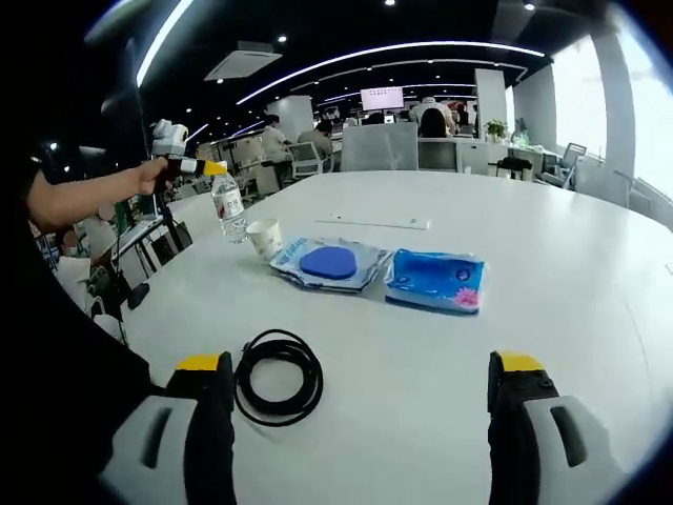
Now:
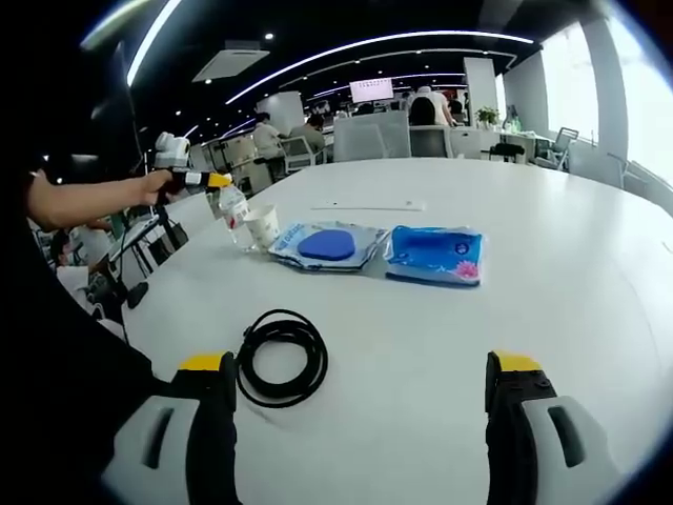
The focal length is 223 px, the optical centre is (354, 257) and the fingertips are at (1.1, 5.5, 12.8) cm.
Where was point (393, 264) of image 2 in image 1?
[393, 289]
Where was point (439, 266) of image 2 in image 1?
[439, 293]
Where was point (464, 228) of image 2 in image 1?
[467, 255]
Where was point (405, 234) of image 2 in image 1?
[407, 257]
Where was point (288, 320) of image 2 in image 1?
[286, 340]
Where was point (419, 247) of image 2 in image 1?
[420, 272]
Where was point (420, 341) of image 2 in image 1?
[415, 368]
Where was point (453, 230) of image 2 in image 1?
[456, 257]
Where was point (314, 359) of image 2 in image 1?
[310, 381]
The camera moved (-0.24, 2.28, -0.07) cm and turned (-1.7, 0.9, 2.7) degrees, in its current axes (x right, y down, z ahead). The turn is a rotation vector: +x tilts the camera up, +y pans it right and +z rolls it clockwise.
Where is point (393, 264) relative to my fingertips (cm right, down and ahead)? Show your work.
Match in image 1: (393, 289)
Lens distortion: too large to triangulate
Depth: about 31.1 cm
Right of the camera: about 5.6 cm
Down from the camera: about 1.0 cm
From the fingertips = (right, down, depth) - fingertips = (5.6, 1.0, 31.1) - (1.1, 5.5, 12.8) = (4.5, -4.5, 18.3) cm
Is that point where the fingertips would close? no
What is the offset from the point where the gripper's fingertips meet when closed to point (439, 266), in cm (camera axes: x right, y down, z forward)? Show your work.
Match in image 1: (439, 293)
Lens distortion: too large to triangulate
Depth: about 29.0 cm
Right of the camera: about 11.6 cm
Down from the camera: about 1.3 cm
From the fingertips = (right, down, depth) - fingertips = (11.6, 1.3, 29.0) - (1.1, 5.5, 12.8) = (10.5, -4.2, 16.2) cm
Is that point where the fingertips would close? no
